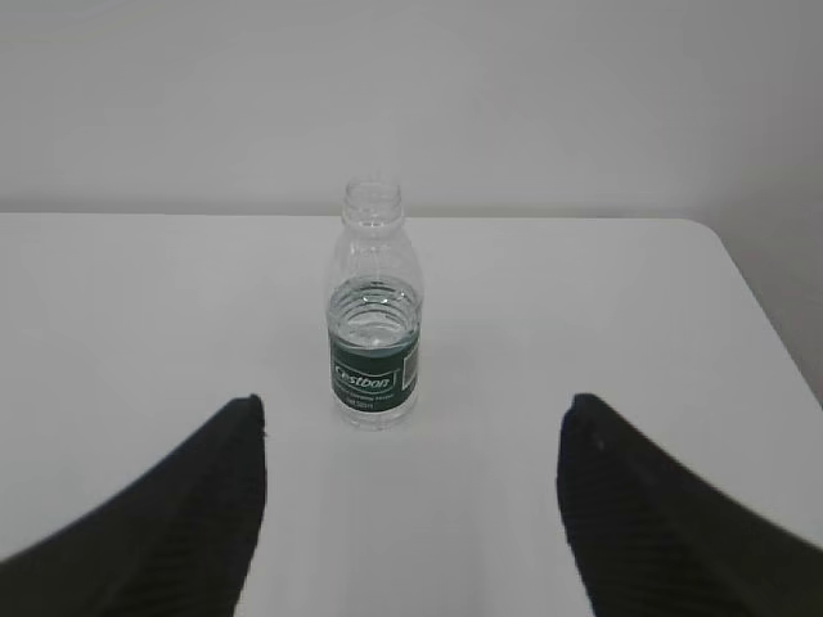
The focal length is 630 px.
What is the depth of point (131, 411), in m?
0.432
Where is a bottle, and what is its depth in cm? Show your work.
Position in the image: (374, 323)
Opposite edges: (327, 300), (422, 300)
Apparent size = 422 − 327 = 95 px
True size ≈ 5.6 cm
Depth = focal length × true size / apparent size = 630 × 5.6 / 95 = 37.1 cm
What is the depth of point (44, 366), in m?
0.457
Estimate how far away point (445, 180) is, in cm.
60.4
